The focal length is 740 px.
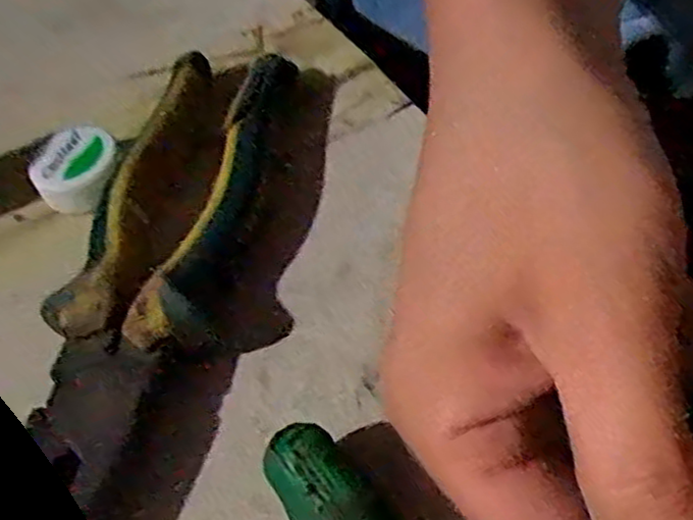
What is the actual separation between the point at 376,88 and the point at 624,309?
0.17m

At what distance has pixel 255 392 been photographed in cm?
21.4

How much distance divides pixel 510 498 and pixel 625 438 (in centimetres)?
3.0

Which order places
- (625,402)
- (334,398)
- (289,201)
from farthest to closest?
(289,201) → (334,398) → (625,402)

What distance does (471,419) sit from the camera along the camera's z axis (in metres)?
0.15

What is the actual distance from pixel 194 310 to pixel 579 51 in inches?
4.91

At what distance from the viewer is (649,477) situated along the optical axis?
0.13 metres

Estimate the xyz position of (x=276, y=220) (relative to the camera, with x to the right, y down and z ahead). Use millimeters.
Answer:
(-23, -13, 244)

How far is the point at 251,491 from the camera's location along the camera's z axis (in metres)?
0.20

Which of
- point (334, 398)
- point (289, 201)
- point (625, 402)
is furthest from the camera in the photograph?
point (289, 201)

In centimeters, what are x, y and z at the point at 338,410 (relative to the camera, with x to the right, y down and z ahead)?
(-0.2, 4.2, 20.7)

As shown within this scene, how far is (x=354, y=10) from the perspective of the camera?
354 millimetres

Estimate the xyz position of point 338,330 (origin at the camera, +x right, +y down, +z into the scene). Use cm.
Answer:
(-0.2, 2.1, 22.3)

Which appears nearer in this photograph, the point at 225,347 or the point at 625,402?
the point at 625,402

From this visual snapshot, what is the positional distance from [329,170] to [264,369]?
0.257 feet

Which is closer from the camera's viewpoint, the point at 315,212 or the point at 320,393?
the point at 320,393

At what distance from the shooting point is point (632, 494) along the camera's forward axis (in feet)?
0.42

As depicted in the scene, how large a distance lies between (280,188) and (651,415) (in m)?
0.15

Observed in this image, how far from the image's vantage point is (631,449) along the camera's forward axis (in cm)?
12.9

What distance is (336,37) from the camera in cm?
30.8

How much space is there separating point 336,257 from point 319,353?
0.04 m

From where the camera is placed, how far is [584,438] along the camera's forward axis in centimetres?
13.3

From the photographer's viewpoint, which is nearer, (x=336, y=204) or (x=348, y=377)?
(x=348, y=377)
